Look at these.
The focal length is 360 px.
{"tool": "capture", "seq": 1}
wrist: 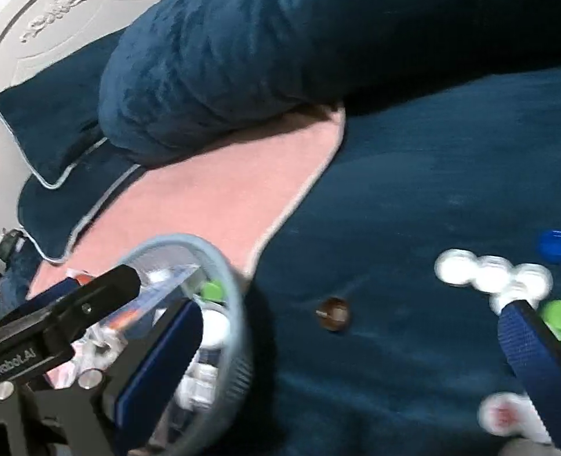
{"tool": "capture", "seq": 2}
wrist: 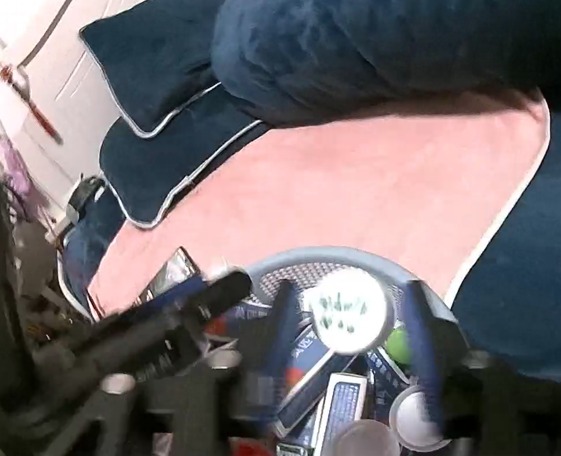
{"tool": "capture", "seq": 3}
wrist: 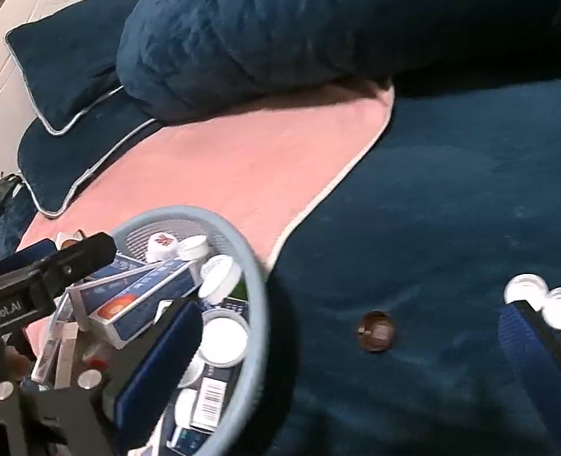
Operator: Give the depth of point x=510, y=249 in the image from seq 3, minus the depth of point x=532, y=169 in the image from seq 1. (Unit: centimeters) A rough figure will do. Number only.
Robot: -5
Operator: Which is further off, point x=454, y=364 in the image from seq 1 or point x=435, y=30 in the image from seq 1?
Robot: point x=435, y=30 in the image from seq 1
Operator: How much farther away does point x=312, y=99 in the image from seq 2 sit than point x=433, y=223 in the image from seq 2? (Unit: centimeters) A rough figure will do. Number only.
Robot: 22
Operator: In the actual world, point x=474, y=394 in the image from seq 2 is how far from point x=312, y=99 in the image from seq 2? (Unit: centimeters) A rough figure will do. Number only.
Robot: 55
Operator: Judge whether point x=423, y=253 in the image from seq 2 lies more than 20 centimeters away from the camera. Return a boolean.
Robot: True
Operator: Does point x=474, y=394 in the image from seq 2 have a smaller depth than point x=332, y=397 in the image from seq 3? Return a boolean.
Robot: True
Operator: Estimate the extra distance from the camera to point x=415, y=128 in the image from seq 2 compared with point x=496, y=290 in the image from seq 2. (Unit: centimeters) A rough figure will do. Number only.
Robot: 20
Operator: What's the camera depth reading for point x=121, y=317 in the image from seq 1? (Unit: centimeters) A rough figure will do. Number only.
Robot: 32
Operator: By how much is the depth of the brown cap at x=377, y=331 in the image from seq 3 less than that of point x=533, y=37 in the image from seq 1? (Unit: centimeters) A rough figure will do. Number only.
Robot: 9
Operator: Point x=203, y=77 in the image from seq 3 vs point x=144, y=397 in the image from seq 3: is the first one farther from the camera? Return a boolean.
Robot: True
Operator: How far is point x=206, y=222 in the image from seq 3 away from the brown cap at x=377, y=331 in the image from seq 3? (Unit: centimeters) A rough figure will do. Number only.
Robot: 17
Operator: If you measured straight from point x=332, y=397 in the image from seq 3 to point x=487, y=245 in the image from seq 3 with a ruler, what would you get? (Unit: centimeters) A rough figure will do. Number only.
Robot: 17
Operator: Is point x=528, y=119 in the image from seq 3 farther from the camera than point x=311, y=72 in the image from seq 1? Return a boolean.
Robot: False
